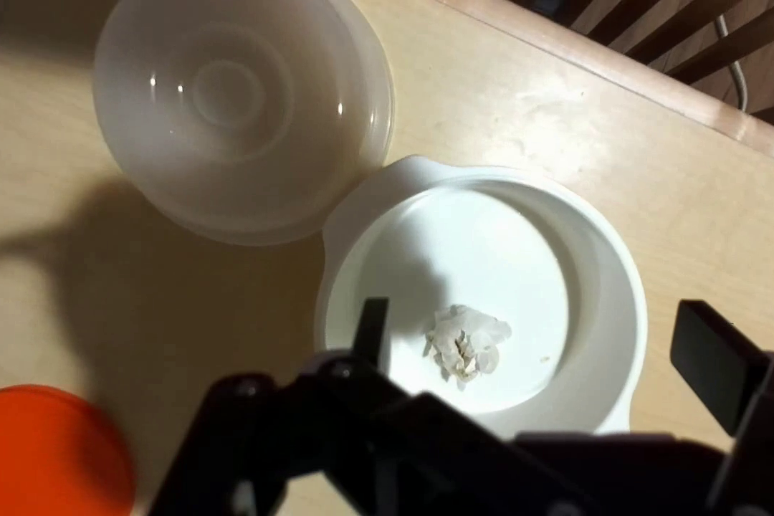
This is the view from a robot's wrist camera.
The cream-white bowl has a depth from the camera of 36.9 centimetres.
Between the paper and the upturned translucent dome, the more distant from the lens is the paper.
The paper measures 6.1 centimetres across.
